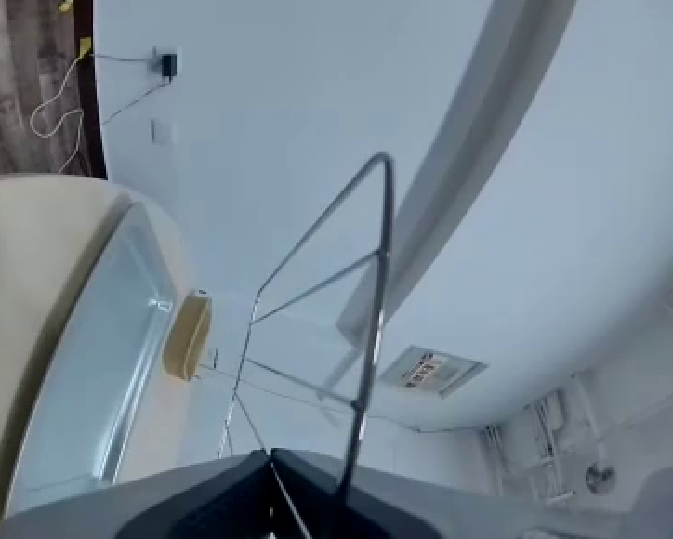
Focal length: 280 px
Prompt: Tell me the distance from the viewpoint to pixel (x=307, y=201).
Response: Approximately 1107 mm

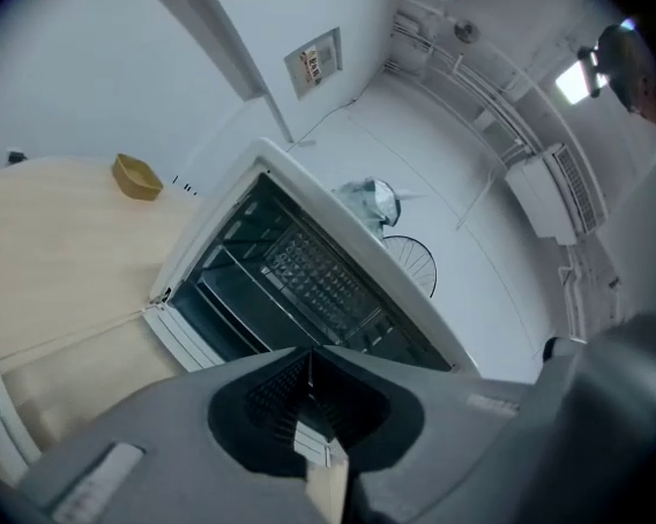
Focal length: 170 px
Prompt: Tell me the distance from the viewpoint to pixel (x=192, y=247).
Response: Approximately 160 mm

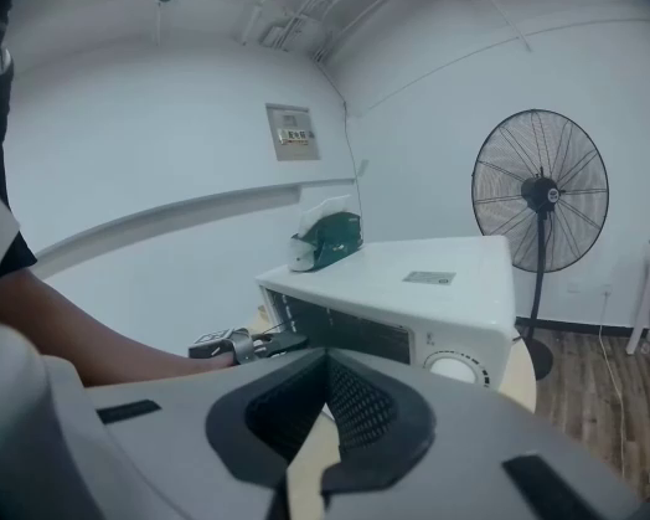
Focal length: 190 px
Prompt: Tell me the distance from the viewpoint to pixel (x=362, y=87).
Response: Approximately 1472 mm

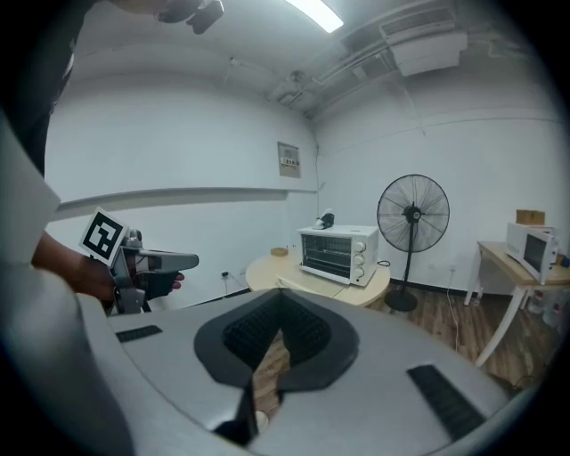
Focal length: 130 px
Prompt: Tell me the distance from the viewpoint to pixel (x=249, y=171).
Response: Approximately 1634 mm

